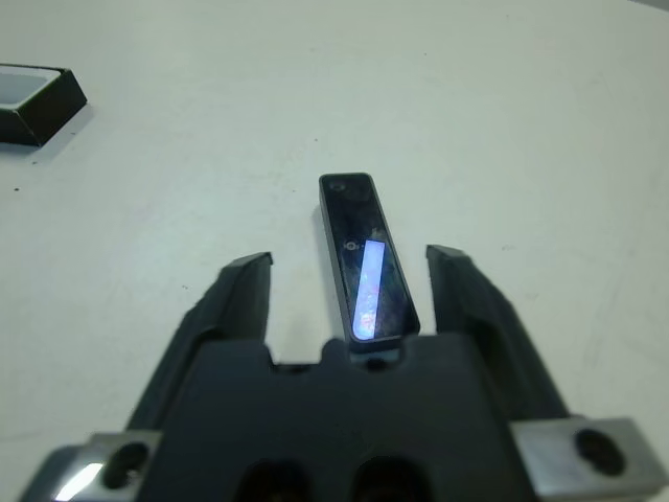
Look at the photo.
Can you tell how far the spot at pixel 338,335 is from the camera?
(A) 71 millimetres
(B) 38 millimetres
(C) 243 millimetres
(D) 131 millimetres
D
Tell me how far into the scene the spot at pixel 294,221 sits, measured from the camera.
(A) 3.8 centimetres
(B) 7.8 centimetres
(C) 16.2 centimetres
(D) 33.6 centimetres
C
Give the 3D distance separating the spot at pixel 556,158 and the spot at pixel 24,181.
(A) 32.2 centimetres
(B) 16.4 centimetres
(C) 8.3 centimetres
A
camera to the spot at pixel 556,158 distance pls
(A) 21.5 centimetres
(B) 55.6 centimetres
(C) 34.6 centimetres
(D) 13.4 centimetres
A
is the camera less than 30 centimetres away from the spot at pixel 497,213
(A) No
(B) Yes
B
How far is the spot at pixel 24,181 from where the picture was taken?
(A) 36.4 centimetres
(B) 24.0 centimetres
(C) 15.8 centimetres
C
